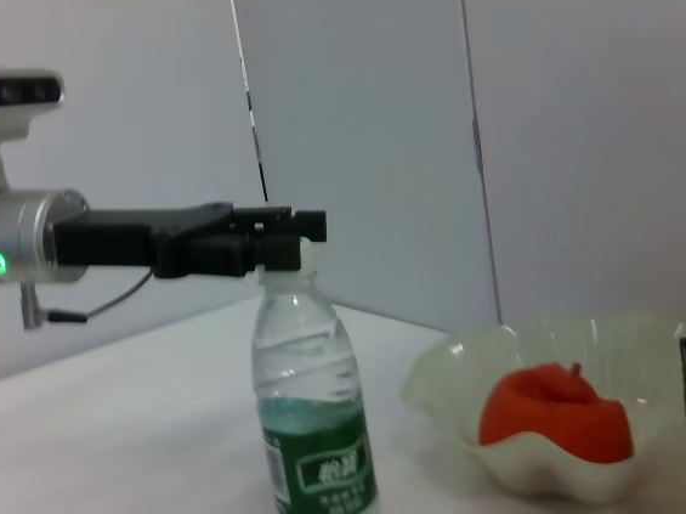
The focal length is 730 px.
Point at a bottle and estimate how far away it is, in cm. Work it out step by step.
Location: (304, 362)
Endpoints: (256, 389), (357, 372)
Size in the image = √((357 − 256)² + (389 − 372)²) = 102 px
Physical size ≈ 5.7 cm
Distance = focal length × physical size / size in the image = 730 × 5.7 / 102 = 40.8 cm
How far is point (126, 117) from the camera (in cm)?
87.8
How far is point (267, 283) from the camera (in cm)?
40.4
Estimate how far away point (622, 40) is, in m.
0.514
